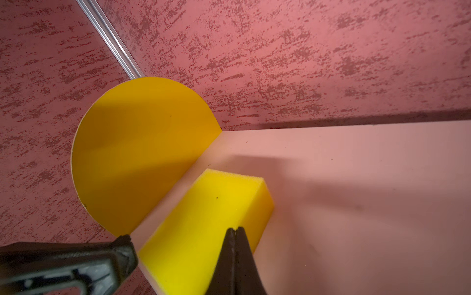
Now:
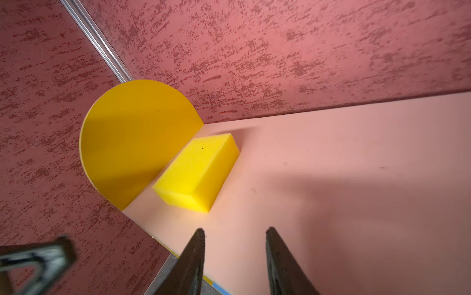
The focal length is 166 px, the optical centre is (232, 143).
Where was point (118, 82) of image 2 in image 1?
[127, 80]
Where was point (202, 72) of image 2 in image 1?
[220, 70]
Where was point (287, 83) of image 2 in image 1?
[329, 84]
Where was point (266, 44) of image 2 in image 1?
[307, 35]
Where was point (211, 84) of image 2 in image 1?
[230, 84]
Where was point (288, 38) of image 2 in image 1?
[339, 26]
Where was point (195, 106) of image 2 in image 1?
[211, 108]
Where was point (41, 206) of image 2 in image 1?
[43, 212]
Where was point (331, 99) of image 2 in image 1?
[390, 106]
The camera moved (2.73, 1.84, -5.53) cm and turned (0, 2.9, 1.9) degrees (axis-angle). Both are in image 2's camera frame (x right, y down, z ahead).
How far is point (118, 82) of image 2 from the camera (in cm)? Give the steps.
Match in image 1: (127, 80)
Lens distortion: small
Without the rotation = (127, 80) rotated by (0, -2.9, -1.9) degrees = (113, 82)
Shift in x = 113 - 118 = -5 px, too small to triangulate
Depth by eye ≈ 57.6 cm
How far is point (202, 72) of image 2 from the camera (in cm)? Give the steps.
Match in image 1: (220, 70)
Lens distortion: small, but non-square pixels can throw off triangulation
Depth by eye ≈ 40.1 cm
